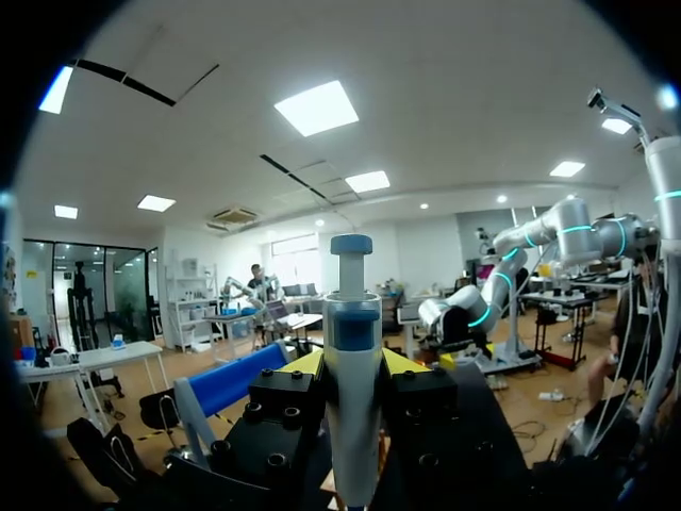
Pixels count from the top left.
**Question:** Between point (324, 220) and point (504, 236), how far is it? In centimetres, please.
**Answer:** My estimate is 453.9 cm.

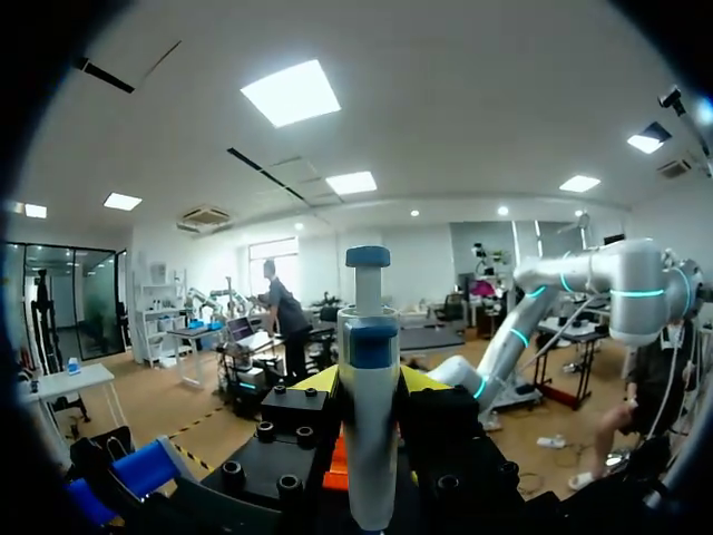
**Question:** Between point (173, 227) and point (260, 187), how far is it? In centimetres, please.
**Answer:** My estimate is 257.7 cm.

